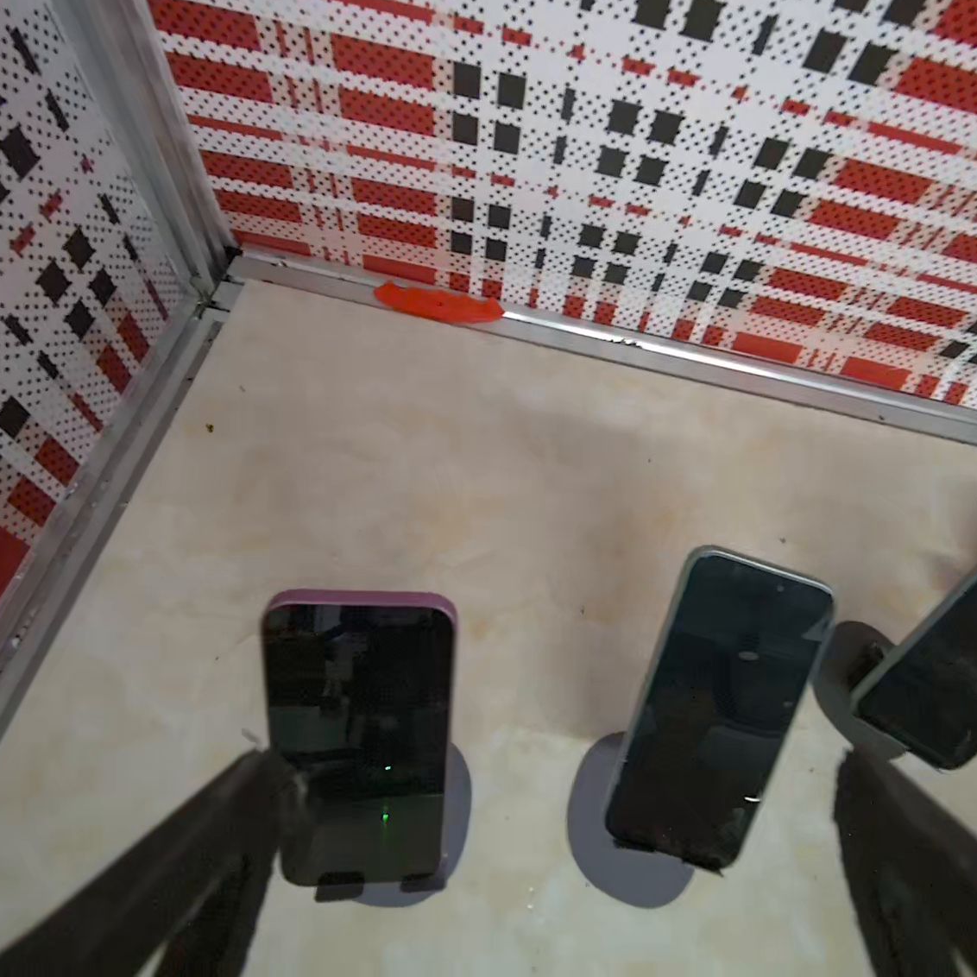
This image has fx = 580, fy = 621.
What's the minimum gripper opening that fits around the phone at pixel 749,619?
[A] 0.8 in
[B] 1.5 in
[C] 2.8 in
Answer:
C
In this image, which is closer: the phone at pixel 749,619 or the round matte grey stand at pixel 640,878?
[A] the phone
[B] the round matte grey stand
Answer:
A
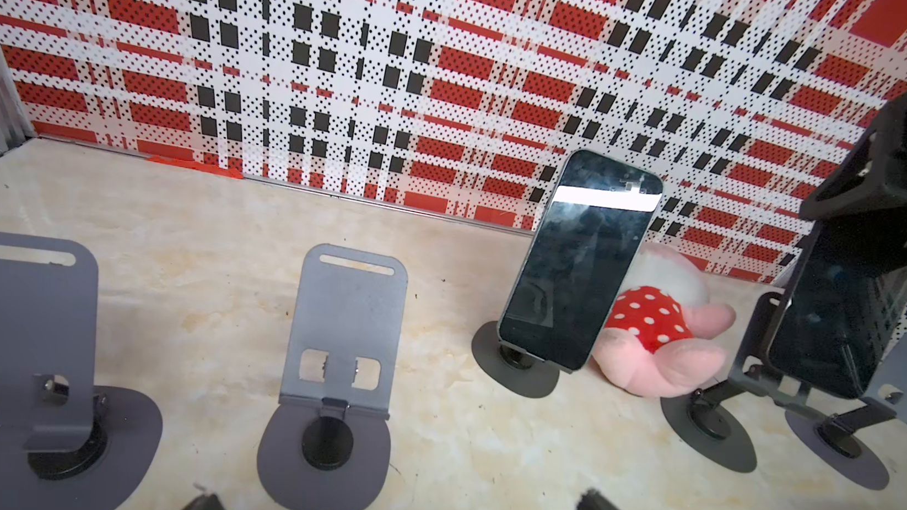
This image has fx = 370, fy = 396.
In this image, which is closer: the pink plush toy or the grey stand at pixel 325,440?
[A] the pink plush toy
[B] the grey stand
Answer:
B
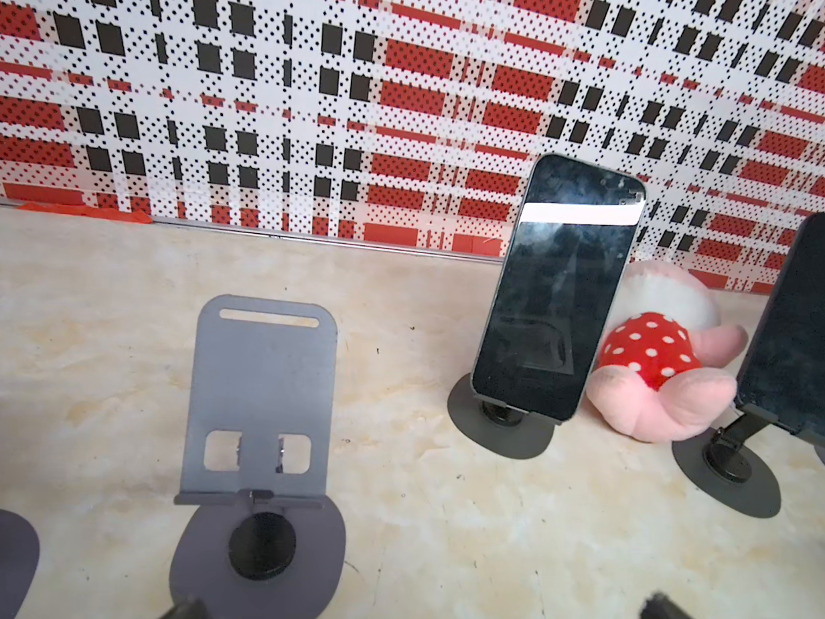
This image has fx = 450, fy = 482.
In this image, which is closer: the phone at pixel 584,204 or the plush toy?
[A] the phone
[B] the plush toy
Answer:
A
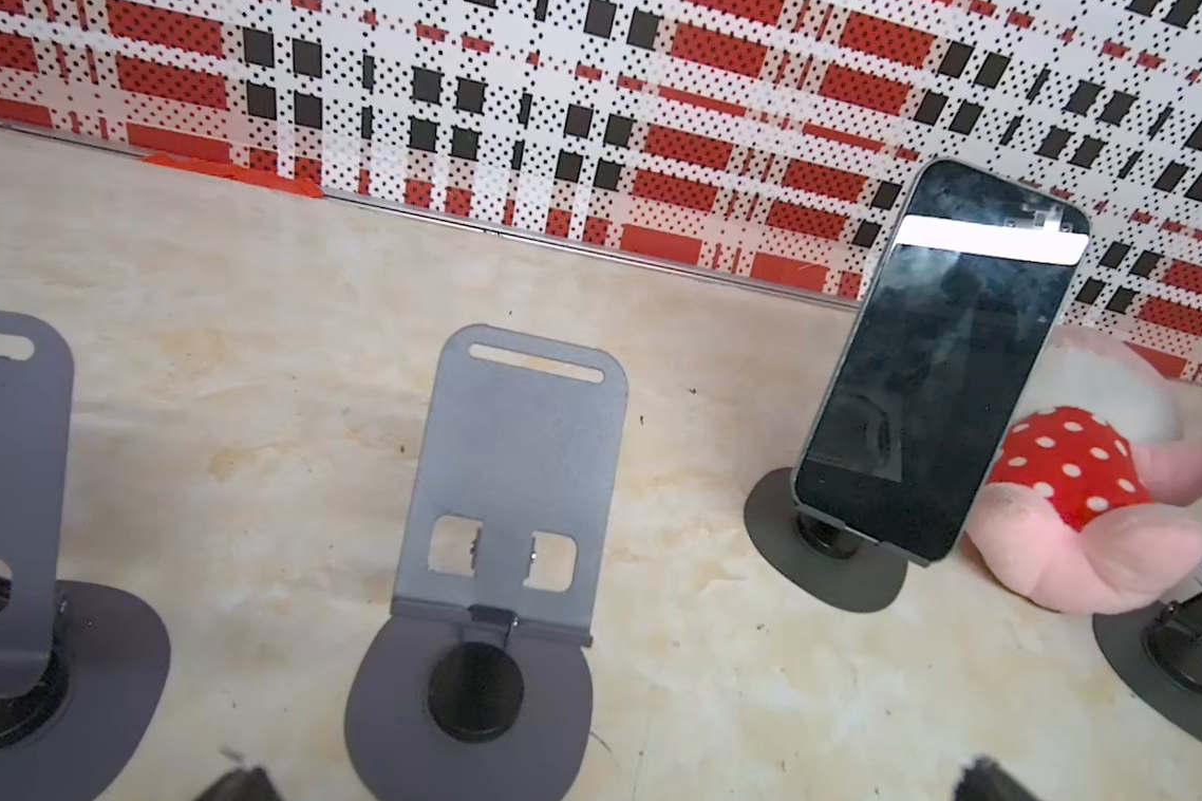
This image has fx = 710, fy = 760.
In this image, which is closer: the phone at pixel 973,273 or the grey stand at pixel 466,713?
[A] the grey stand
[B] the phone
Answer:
A
